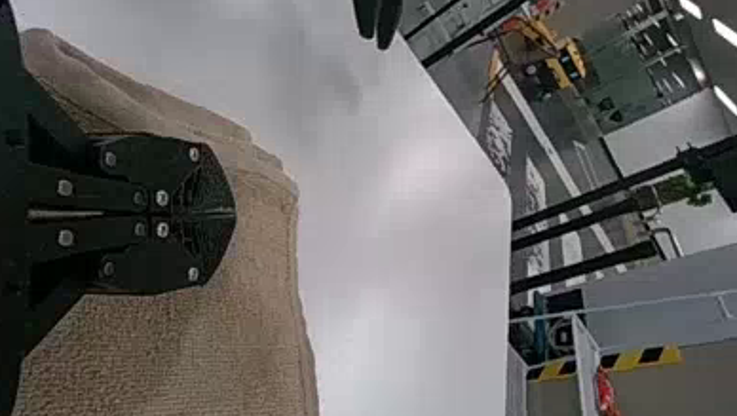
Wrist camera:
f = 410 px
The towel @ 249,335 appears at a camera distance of 23.8 centimetres.
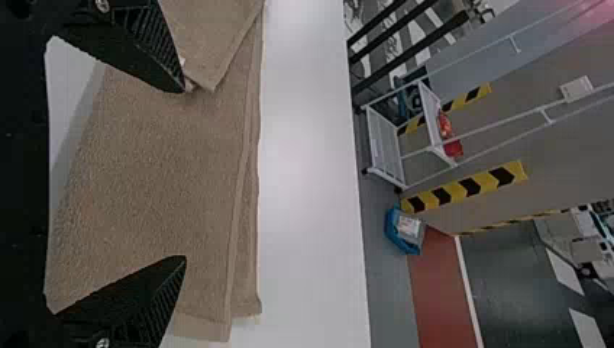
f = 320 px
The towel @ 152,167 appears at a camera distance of 28.7 centimetres.
